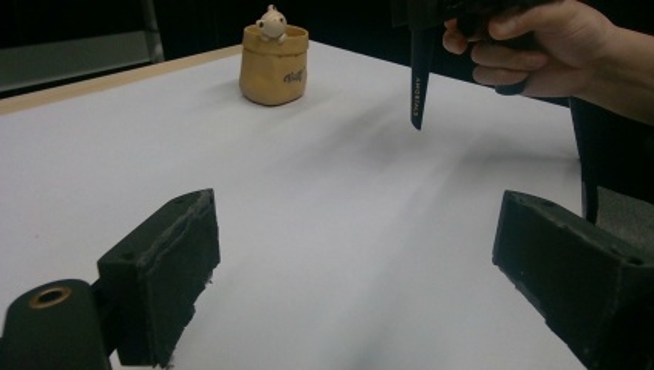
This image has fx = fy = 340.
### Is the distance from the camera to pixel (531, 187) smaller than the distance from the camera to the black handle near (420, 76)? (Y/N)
N

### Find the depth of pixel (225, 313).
18.5 cm

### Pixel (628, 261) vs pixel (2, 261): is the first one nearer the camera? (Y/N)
Y

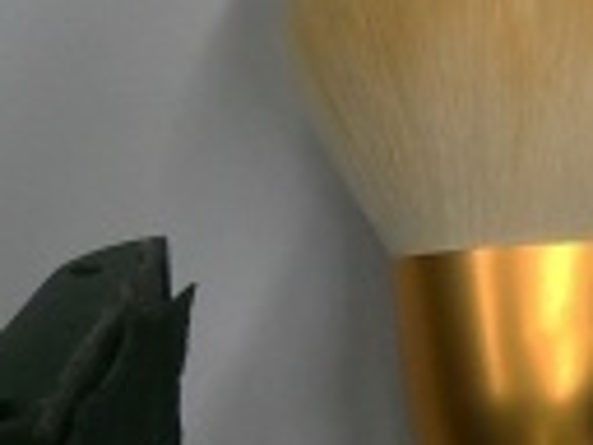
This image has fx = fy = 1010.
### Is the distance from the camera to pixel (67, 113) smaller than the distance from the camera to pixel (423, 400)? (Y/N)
N

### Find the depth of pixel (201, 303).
13.0 cm

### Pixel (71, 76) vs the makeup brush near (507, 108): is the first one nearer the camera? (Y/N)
N

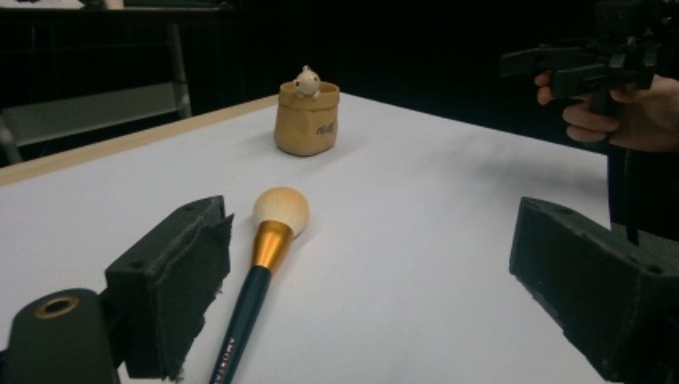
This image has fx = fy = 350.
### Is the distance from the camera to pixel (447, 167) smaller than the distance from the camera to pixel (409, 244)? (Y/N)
N

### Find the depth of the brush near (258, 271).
23.7 cm

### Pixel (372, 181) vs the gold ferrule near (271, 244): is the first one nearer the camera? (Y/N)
N

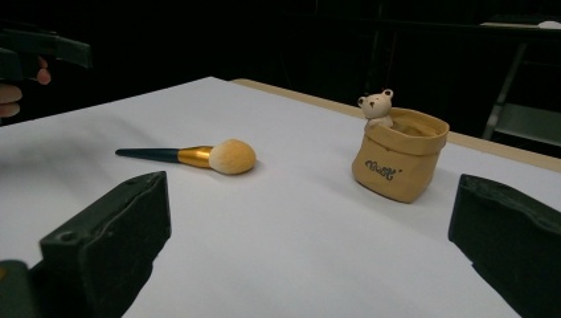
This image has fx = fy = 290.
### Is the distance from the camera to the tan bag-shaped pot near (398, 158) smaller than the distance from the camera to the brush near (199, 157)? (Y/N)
Y

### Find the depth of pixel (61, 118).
50.1 cm

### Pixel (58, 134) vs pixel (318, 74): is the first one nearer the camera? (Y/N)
Y

